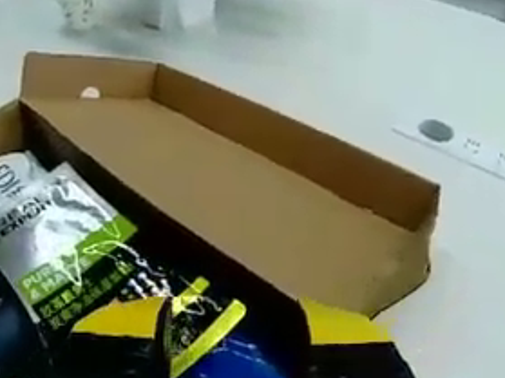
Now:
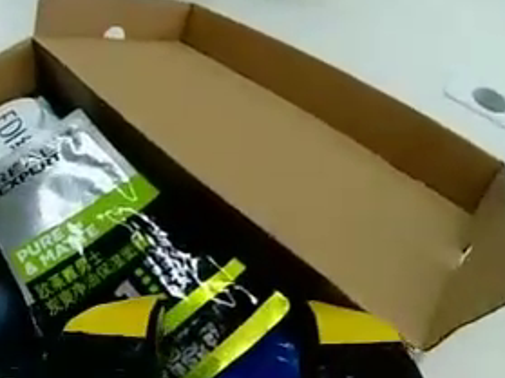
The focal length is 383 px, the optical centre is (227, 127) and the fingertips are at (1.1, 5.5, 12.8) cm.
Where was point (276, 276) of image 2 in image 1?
[236, 289]
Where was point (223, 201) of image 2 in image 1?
[193, 234]
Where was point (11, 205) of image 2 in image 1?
[12, 243]
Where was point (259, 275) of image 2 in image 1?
[222, 289]
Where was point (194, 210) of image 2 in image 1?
[168, 242]
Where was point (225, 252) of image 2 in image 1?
[194, 272]
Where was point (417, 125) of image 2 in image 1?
[360, 161]
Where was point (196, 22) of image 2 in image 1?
[163, 81]
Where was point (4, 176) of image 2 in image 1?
[4, 220]
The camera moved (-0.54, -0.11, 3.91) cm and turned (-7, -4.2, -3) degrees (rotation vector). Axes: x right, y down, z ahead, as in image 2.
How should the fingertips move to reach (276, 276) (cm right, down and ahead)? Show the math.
Same point in image 1: (236, 289)
Lens distortion: too large to triangulate
Depth by eye ≈ 13.2 cm
Right of the camera ≈ 1.8 cm
Down from the camera ≈ 5.5 cm
From the fingertips = (right, down, depth) - fingertips = (1.8, 5.5, 13.2) - (1.1, 5.5, 12.8) = (0.7, 0.0, 0.4) cm
Between the fingers? yes
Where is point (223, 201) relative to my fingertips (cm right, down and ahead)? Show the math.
Same point in image 1: (193, 234)
Lens distortion: too large to triangulate
Depth by eye ≈ 13.8 cm
Right of the camera = (x - centre x) × depth / focal length = (223 - 227) × 13.8 / 383 = -0.1 cm
Down from the camera = (y - centre y) × depth / focal length = (201 - 127) × 13.8 / 383 = 2.7 cm
From the fingertips = (right, down, depth) - fingertips = (-0.1, 2.7, 13.8) - (1.1, 5.5, 12.8) = (-1.2, -2.8, 1.0) cm
Between the fingers? no
